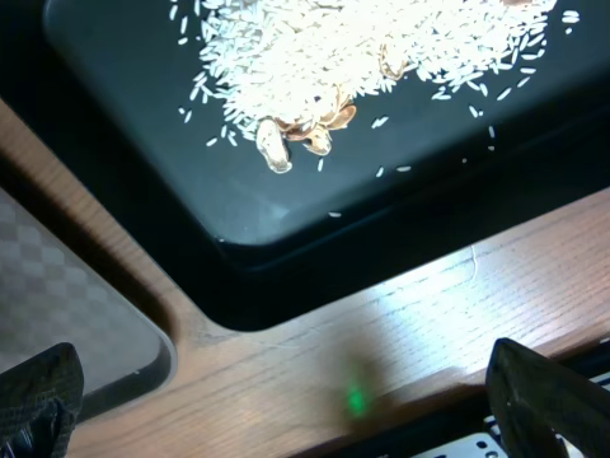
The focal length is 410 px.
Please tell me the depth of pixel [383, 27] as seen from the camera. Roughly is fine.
Roughly 17 centimeters.
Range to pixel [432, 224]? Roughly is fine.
Roughly 20 centimeters.
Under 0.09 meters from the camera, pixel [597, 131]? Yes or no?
No.
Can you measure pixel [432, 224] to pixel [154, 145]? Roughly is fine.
Roughly 14 centimeters.
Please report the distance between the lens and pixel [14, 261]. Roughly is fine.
Roughly 23 centimeters.
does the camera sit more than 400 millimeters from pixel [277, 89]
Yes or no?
No.
